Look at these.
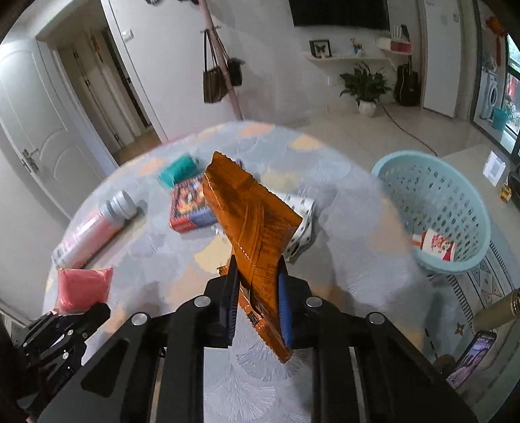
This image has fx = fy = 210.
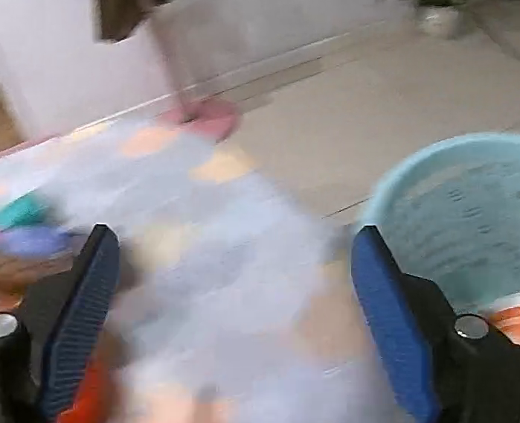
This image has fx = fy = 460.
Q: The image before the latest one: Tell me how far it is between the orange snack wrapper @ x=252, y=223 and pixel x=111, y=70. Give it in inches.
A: roughly 133.6 in
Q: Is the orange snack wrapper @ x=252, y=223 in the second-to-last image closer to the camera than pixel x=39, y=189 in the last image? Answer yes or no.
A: yes
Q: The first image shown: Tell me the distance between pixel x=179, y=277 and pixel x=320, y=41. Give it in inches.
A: roughly 76.2 in
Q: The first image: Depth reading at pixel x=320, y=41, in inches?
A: roughly 49.2 in
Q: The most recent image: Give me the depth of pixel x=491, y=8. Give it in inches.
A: roughly 78.2 in
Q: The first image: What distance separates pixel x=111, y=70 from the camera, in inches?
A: roughly 72.6 in
